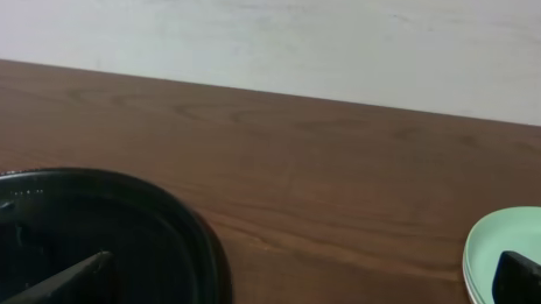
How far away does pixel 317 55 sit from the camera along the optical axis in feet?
1.915

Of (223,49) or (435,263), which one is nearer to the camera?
(435,263)

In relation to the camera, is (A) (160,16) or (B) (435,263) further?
(A) (160,16)

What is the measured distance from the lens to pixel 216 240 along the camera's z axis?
0.347m

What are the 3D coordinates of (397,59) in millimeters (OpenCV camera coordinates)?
(190, -138, 551)

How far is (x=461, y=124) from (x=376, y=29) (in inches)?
7.50

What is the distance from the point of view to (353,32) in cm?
54.9

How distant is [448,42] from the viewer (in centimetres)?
51.6

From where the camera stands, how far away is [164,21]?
636 millimetres

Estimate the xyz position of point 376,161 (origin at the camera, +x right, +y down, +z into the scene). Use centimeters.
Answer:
(13.0, 1.1, 45.7)

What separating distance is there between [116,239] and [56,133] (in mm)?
253

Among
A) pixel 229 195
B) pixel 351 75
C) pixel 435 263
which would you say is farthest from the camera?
pixel 351 75

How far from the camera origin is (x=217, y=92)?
2.110 ft

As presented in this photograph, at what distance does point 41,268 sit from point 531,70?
0.618 metres

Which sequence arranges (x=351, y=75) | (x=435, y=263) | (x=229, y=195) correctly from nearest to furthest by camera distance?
(x=435, y=263) < (x=229, y=195) < (x=351, y=75)

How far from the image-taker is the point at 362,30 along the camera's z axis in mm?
544

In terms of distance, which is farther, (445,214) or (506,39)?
(506,39)

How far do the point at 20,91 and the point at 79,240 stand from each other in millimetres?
430

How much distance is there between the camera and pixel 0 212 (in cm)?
37.6

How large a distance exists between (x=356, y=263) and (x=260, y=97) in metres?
0.372

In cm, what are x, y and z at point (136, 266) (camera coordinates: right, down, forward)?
(-10.7, 9.3, 31.7)

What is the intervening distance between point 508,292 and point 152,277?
27.5cm

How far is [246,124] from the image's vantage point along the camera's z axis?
54.5 centimetres
